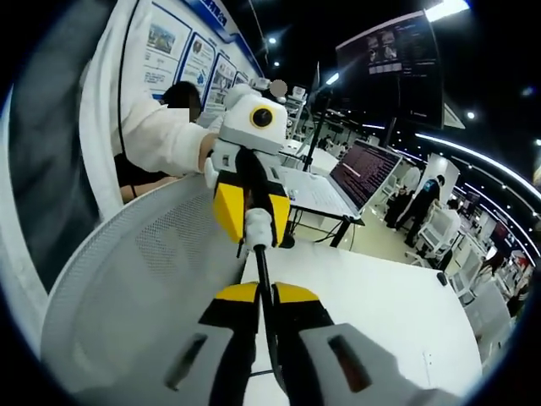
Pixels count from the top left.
The image puts the gland at x=254, y=228 at a depth of 0.13 metres.
The span of the gland at x=254, y=228 from edge to edge is 0.02 metres.
